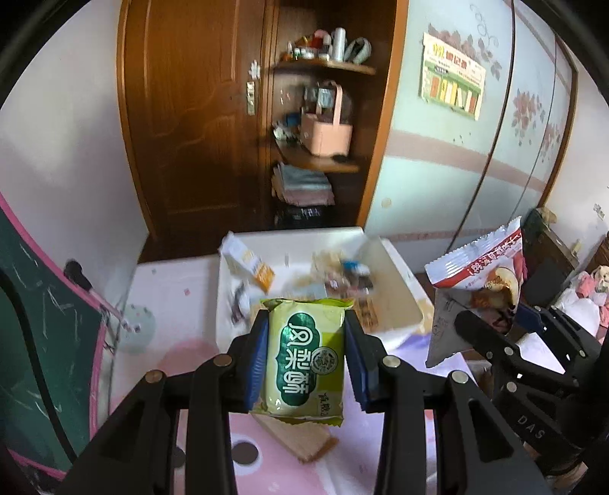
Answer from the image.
- what's the real distance the white bin @ [396, 297] to the flat snack packet @ [300, 437]
- About 28.8 centimetres, straight-line.
- What's the range from the camera to the white bin?
- Its depth is about 40.2 centimetres.
- which is nearer, the flat snack packet @ [300, 437] or the green snack packet @ [304, 358]
- The green snack packet is in front.
- Could you tell me whether the white-and-orange box would fit into a gap 2 centimetres wide? Yes or no?
- No.
- distance camera the white-and-orange box
- It's about 43.2 centimetres away.
